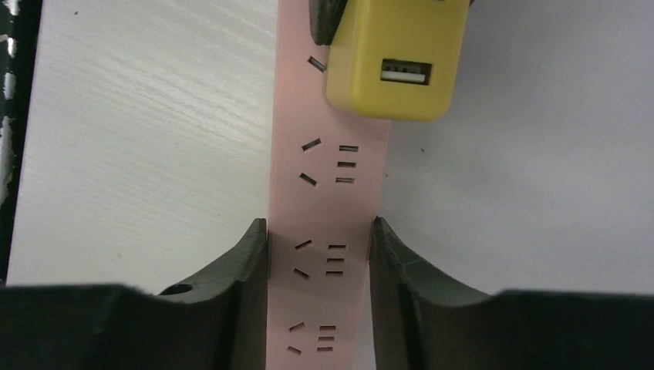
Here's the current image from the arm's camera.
Query: Making a collage where they overlap and the real depth order is kept, which of the pink plastic power strip or the plug goes behind?
A: the plug
B: the pink plastic power strip
Result: B: the pink plastic power strip
Query: When a scanner sweeps this picture from top to bottom, does it reach the pink plastic power strip earlier than the plug?
A: no
B: yes
Result: A: no
